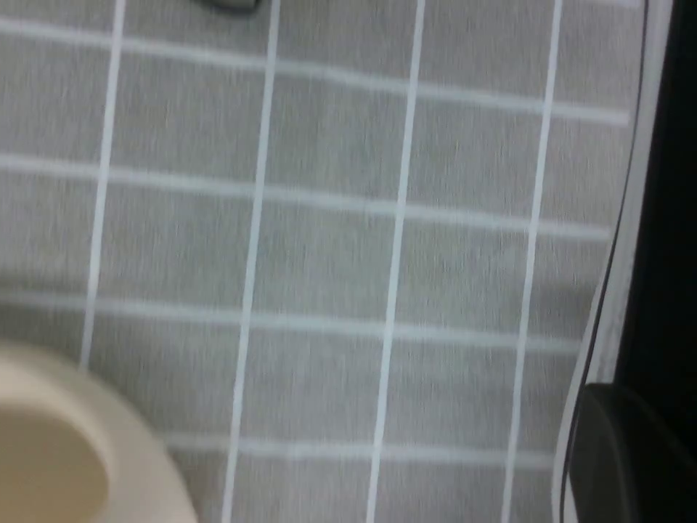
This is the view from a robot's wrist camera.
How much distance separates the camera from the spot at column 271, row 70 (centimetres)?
Approximately 22.7 centimetres
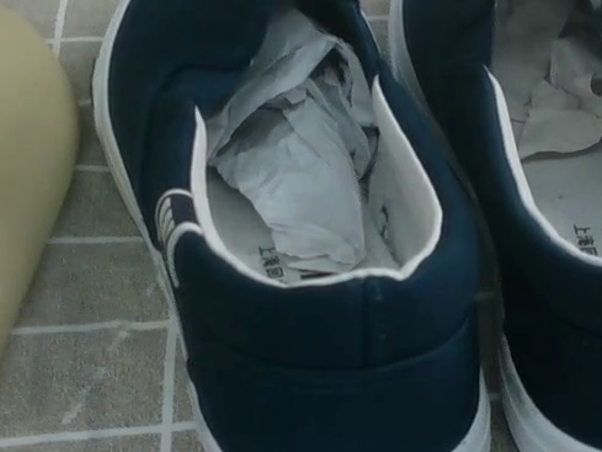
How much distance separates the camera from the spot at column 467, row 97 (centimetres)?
Approximately 29.2 centimetres
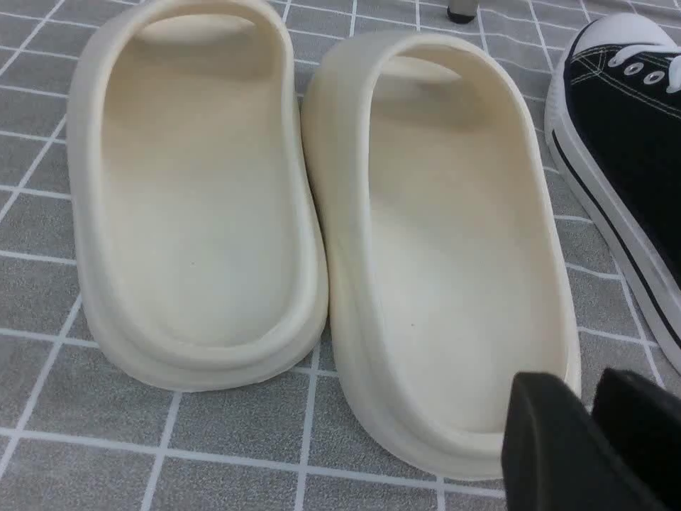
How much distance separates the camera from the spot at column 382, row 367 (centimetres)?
Approximately 21.8 centimetres
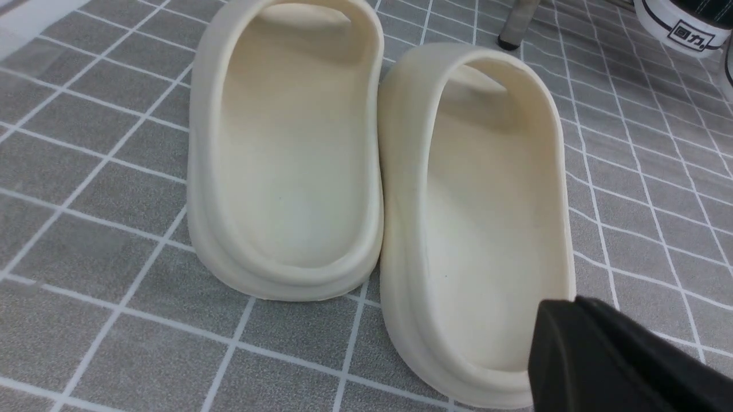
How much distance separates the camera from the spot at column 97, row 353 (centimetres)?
Approximately 20.1 centimetres
